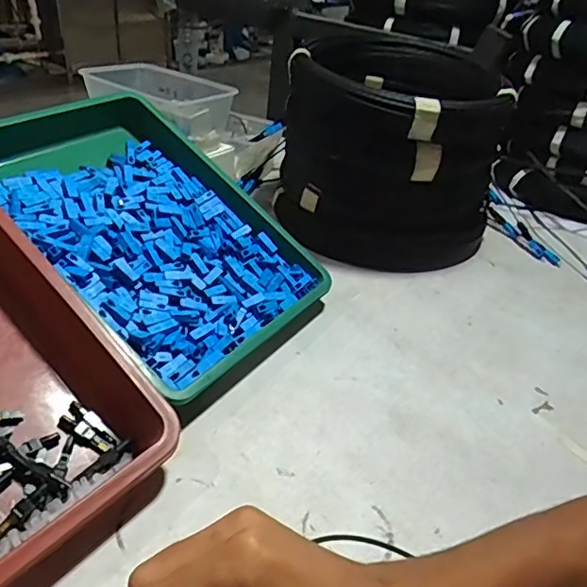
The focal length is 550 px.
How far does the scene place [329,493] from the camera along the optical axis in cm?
38.2

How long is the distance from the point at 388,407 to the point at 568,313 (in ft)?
0.906

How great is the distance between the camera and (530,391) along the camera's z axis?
0.487 metres

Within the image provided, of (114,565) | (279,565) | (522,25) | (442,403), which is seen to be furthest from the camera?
(522,25)

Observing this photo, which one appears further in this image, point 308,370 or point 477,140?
point 477,140

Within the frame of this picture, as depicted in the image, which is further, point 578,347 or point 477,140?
point 477,140

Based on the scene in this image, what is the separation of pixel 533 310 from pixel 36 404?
1.625 feet

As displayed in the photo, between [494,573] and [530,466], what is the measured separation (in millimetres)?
188

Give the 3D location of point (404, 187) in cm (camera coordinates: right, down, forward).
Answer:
(12.0, -11.5, 59.1)

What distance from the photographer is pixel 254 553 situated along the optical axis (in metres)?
0.207

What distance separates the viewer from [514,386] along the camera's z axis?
49.0 centimetres

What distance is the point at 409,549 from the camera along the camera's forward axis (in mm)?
342

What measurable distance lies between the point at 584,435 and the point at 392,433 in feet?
0.523

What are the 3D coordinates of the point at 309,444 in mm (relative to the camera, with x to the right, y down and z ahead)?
(12, 116, 419)

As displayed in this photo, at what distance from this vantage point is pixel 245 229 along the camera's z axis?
577mm

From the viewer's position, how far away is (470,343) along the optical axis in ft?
1.771

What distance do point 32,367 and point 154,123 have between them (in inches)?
12.40

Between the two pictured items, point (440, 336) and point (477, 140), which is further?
point (477, 140)

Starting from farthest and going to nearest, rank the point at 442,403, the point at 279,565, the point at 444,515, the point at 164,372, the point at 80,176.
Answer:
the point at 80,176
the point at 442,403
the point at 164,372
the point at 444,515
the point at 279,565

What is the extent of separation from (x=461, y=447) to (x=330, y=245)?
30.9 centimetres

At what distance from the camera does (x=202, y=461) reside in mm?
395

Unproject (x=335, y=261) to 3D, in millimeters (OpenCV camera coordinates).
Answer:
(50, -38, 653)

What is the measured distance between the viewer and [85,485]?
0.357 m
